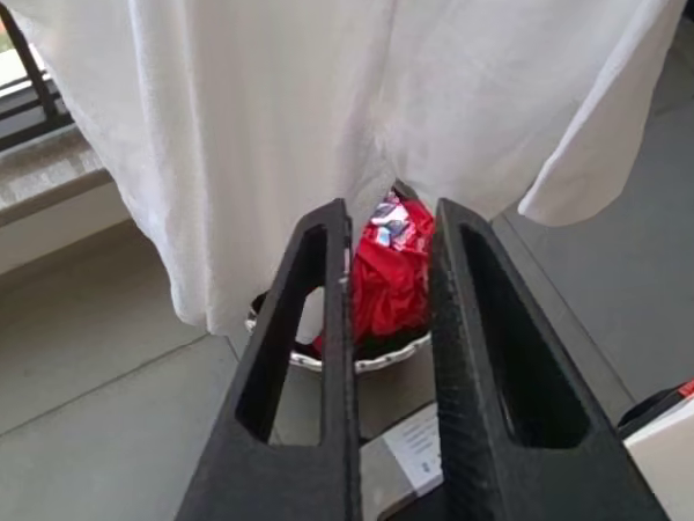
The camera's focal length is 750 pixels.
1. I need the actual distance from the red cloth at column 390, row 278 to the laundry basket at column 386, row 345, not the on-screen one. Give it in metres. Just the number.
0.102
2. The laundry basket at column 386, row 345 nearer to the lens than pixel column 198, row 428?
yes
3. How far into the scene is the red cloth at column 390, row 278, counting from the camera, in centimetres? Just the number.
107.9
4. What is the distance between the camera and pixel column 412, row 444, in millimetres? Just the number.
1109
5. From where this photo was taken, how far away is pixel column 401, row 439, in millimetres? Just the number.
1112
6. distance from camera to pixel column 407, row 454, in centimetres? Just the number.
110.2
